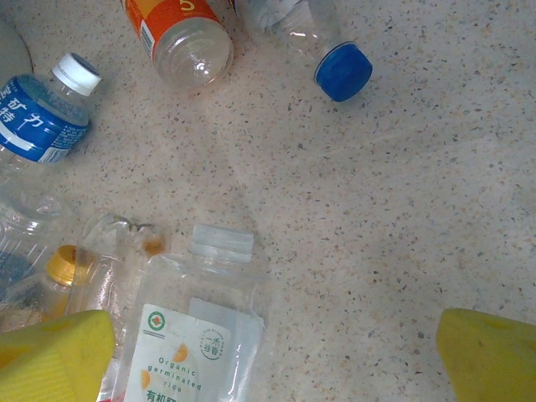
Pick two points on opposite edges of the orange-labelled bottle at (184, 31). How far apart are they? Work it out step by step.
Physical size ≈ 5.2 cm
Endpoints: (148, 51), (214, 15)
Size in the image = √((214 − 148)² + (51 − 15)²) = 75 px
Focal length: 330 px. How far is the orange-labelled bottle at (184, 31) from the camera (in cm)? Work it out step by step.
Depth = focal length × physical size ÷ size in the image = 330 × 5.2 ÷ 75 = 22.9 cm
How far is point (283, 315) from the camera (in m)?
0.224
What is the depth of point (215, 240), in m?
0.198
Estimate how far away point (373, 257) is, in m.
0.210
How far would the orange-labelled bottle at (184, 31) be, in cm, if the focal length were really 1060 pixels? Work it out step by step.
Depth = focal length × physical size ÷ size in the image = 1060 × 5.2 ÷ 75 = 73.5 cm
